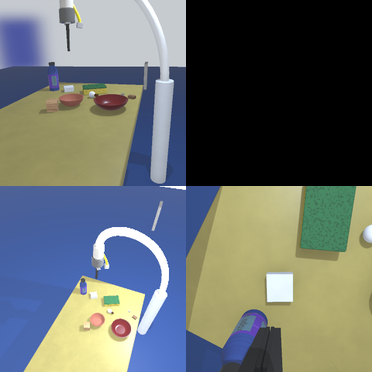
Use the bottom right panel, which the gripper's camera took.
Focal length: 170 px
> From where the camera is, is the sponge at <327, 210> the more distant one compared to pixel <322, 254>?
No.
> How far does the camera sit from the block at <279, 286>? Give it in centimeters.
~27.8 cm.
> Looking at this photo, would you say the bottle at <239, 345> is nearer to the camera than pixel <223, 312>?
Yes.
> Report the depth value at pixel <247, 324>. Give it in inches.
~10.0 in.
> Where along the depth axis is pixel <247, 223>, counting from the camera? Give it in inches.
~11.1 in.
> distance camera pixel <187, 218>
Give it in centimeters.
~87.2 cm.
